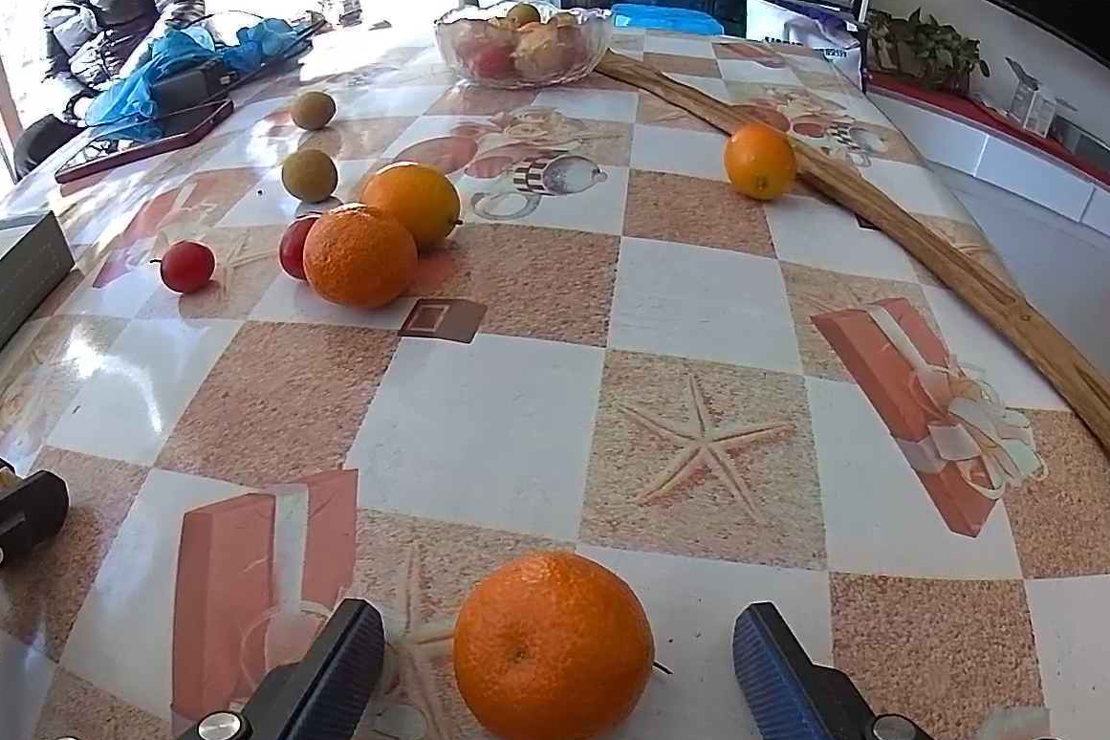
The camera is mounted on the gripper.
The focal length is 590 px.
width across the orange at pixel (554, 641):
35mm.
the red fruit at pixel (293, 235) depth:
186mm.
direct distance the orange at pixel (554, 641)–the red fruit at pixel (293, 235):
171mm.
